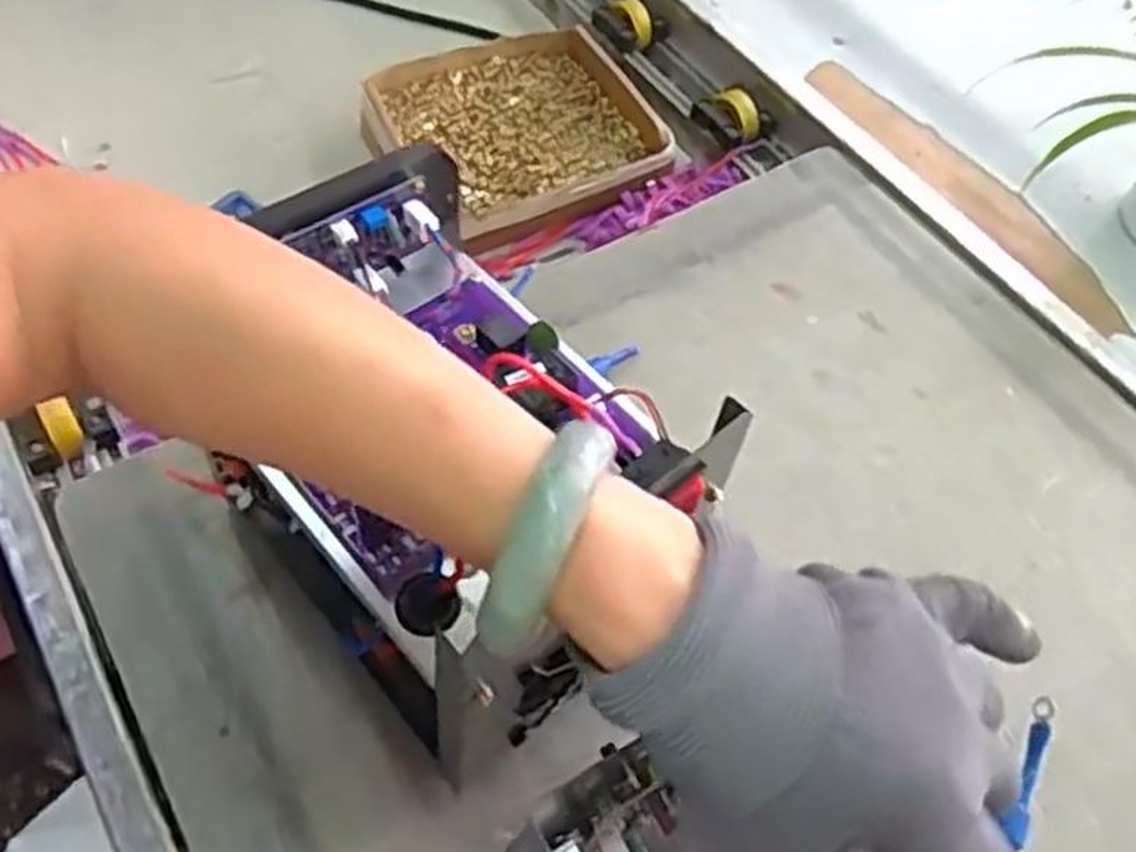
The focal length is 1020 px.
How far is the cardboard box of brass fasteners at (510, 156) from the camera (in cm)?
86.4
